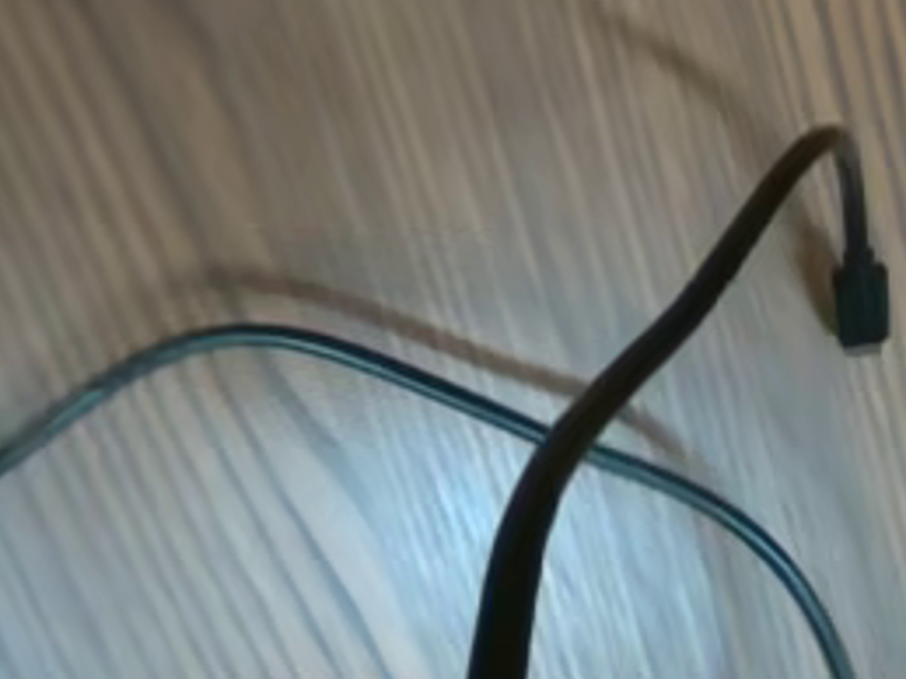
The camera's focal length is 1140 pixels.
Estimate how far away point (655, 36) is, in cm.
25.4
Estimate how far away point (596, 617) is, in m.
0.275
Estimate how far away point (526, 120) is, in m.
0.252
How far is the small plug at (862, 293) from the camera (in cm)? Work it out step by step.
Real span ≈ 2.5 cm
Edge pixels: (862, 246), (862, 351)
Span in the image = 351 - 246 = 105 px
Depth = focal length · real span / span in the image = 1140 · 2.5 / 105 = 27.1 cm
